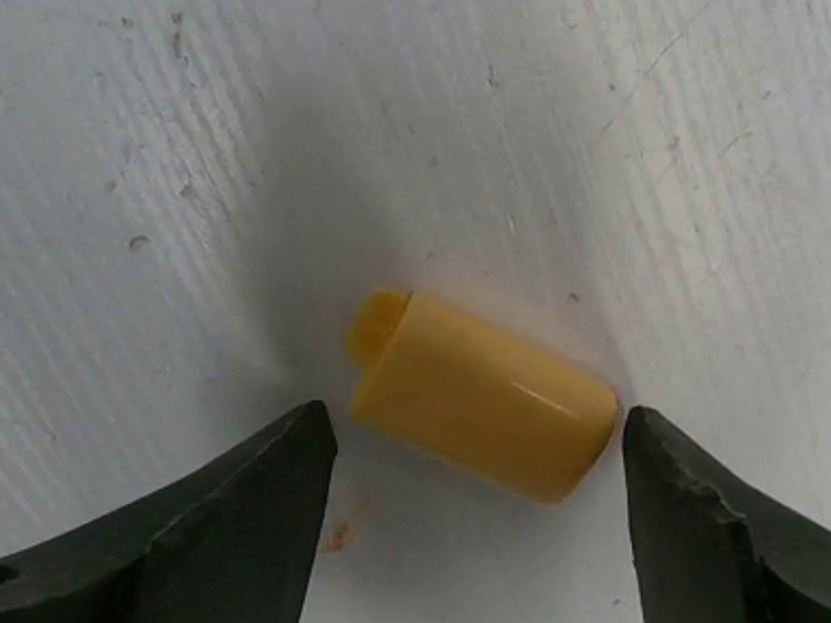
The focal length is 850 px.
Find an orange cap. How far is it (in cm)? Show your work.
Pixel: (455, 386)
Opposite edges: (348, 336), (600, 452)
Size in the image = sqrt((600 - 348)**2 + (452 - 336)**2) = 277 px
Real size ~ 4.6 cm
Distance from the camera = focal length * real size / size in the image = 850 * 4.6 / 277 = 14.1 cm
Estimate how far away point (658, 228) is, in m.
0.14
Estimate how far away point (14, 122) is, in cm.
12.7
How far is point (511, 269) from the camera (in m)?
0.14
